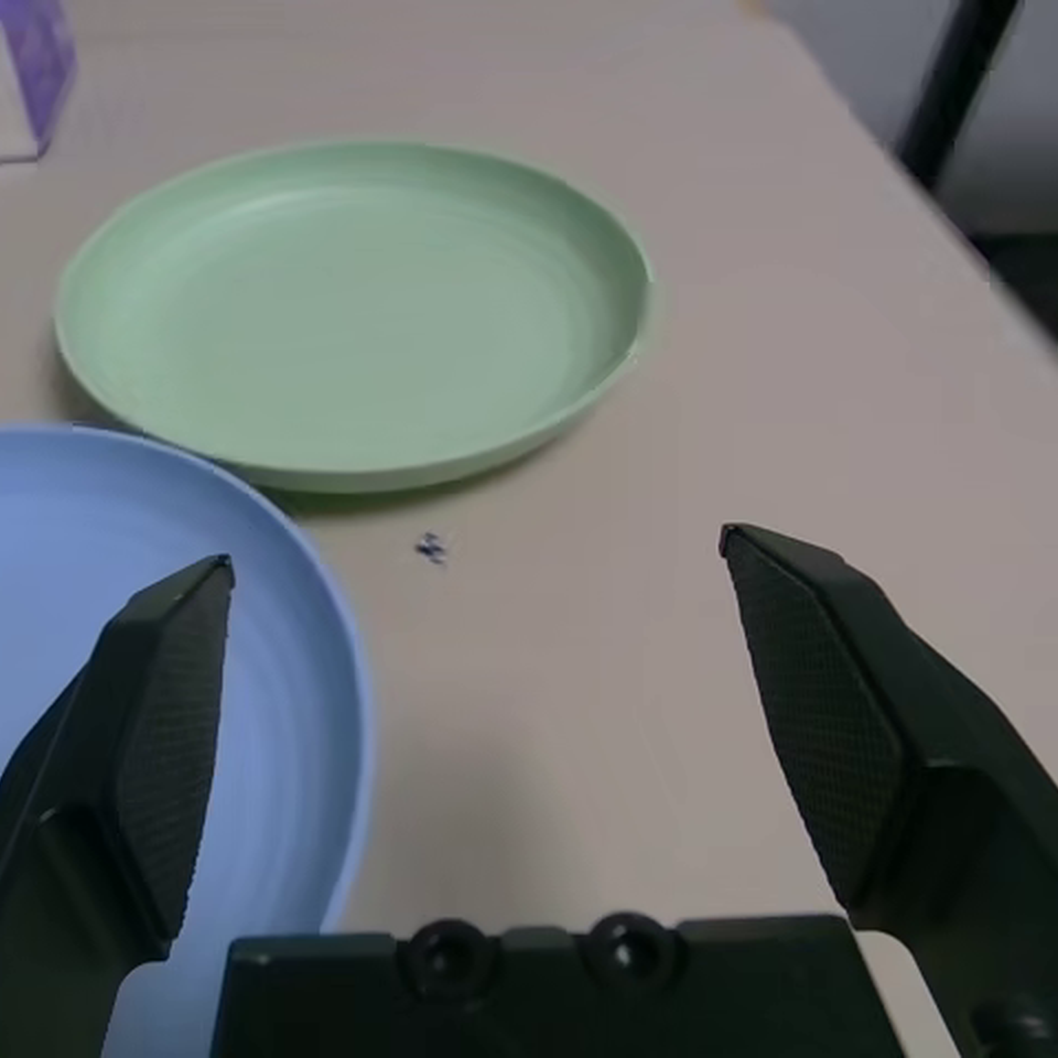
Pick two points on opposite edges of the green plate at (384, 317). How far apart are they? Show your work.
Actual span ≈ 19.3 cm
Edges: (56, 317), (642, 317)
Apparent span = 642 - 56 = 586 px
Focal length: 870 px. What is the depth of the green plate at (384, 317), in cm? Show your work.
Depth = focal length · actual span / apparent span = 870 · 19.3 / 586 = 28.7 cm
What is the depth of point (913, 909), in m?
0.084
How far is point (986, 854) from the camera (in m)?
0.075
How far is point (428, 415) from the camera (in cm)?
28.3
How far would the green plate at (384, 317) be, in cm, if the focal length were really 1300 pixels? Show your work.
Depth = focal length · actual span / apparent span = 1300 · 19.3 / 586 = 42.8 cm
